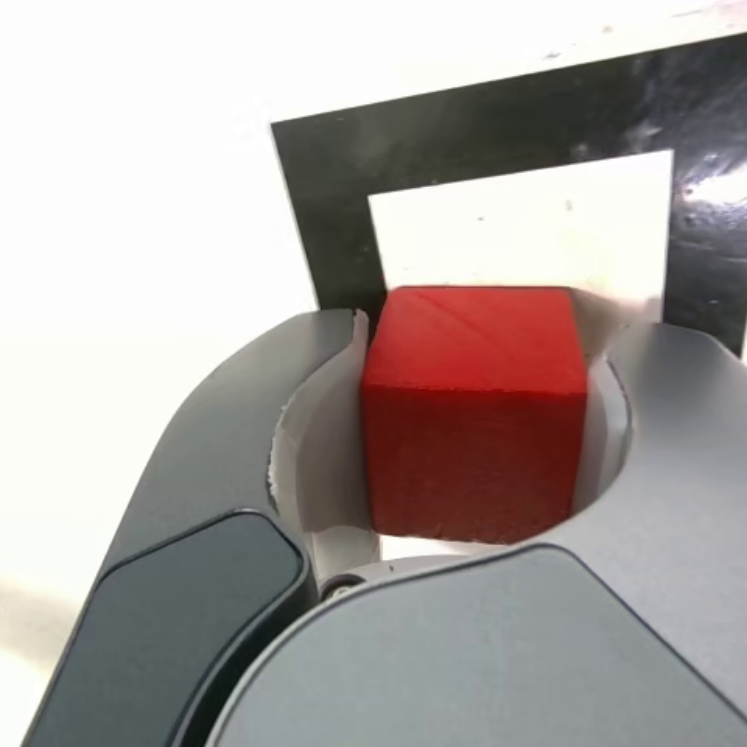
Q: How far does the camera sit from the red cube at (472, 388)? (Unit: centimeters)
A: 10.5
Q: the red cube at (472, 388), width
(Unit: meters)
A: 0.038
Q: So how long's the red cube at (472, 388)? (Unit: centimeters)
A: 5.4
